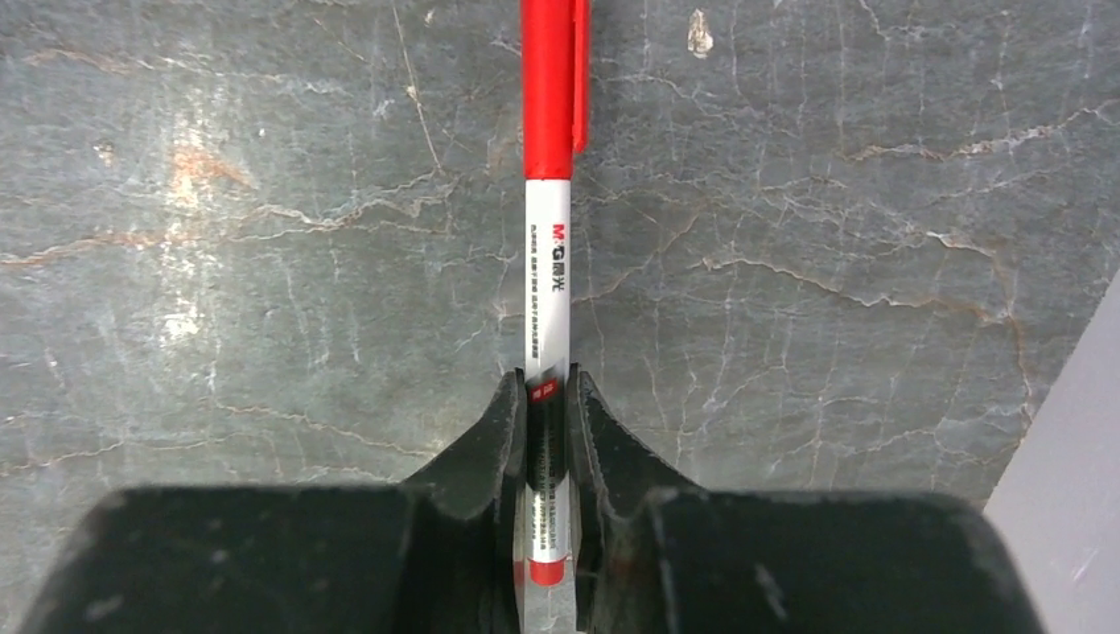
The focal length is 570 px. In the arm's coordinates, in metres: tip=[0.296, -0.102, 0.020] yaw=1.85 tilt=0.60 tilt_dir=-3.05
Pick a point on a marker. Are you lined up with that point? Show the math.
Marker: at (546, 144)
Spot straight below the gripper: (544, 360)
Gap right in the picture ≈ -0.003 m
Gap up in the picture ≈ 0.060 m
Picture right, in the arm's axes = (cos(yaw), sin(yaw)) = (cos(1.85), sin(1.85)) = (-0.276, 0.961)
Picture up, in the arm's axes = (-sin(yaw), cos(yaw)) = (-0.961, -0.276)
Move = gap right × picture right + gap up × picture up = -0.003 × (-0.276, 0.961) + 0.060 × (-0.961, -0.276) = (-0.057, -0.019) m
Target = tip + move = (0.296, -0.102) + (-0.057, -0.019) = (0.239, -0.121) m
Distance to move = √((-0.057)² + (-0.019)²) = 0.060 m
Lined up (within 0.02 m)? 0.060 ≥ 0.02, so no
